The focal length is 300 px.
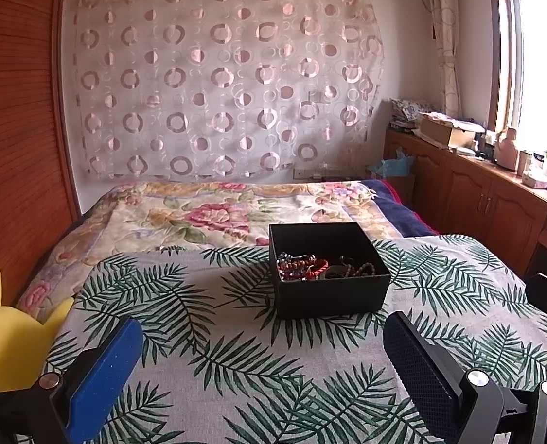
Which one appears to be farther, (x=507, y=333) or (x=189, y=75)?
(x=189, y=75)

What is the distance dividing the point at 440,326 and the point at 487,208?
137.3cm

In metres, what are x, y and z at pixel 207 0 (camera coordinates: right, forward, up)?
(-0.436, 1.601, 1.532)

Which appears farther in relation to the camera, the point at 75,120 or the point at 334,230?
the point at 75,120

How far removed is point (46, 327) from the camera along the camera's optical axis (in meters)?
0.457

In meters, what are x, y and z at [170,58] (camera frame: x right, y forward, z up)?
(-0.691, 1.742, 1.133)

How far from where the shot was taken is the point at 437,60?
185.2 cm

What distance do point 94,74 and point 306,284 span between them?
2.193 m

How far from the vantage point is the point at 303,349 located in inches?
11.36

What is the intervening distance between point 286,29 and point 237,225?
152.5cm

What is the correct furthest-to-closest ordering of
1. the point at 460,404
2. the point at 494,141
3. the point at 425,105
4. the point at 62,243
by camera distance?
1. the point at 425,105
2. the point at 494,141
3. the point at 62,243
4. the point at 460,404

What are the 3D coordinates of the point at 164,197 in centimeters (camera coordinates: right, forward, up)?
(-50.7, 133.1, 11.5)

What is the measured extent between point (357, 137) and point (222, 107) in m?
1.034

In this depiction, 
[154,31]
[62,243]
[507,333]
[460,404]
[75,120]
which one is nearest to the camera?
[460,404]

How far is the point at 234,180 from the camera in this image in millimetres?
2226

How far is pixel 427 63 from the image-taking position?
199.4 cm

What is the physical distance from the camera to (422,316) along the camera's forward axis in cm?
32.6

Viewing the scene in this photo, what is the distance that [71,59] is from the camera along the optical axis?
155.6 centimetres

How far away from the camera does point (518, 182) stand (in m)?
1.090

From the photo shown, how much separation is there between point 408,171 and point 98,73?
2.295 m

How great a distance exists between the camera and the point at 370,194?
147.6cm

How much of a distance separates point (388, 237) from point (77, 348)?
106.1 centimetres

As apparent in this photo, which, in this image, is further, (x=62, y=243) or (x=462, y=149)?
(x=462, y=149)
